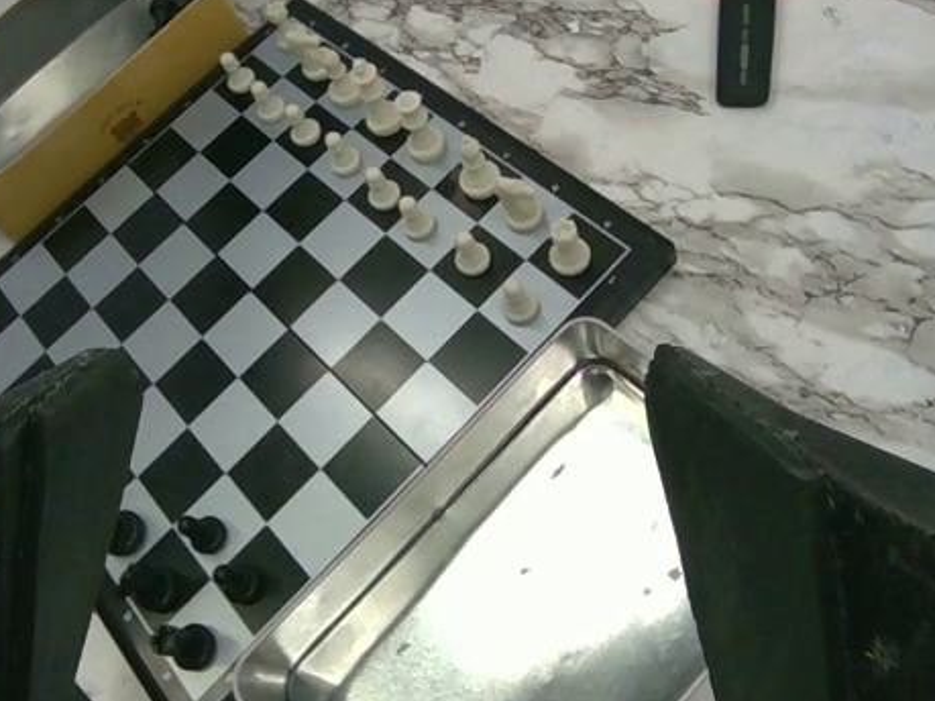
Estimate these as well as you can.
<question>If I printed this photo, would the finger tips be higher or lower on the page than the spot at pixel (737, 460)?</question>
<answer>higher</answer>
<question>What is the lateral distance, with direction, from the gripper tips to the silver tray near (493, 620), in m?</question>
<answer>0.034 to the right</answer>
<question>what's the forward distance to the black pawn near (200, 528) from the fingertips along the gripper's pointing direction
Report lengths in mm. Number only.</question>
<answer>68</answer>
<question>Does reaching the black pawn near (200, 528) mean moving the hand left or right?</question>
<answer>left</answer>
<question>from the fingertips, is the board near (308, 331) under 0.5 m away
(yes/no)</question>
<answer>yes</answer>
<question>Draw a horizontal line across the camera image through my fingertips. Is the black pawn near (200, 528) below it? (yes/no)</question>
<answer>yes</answer>
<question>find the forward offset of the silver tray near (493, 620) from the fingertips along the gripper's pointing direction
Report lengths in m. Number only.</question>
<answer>0.028</answer>
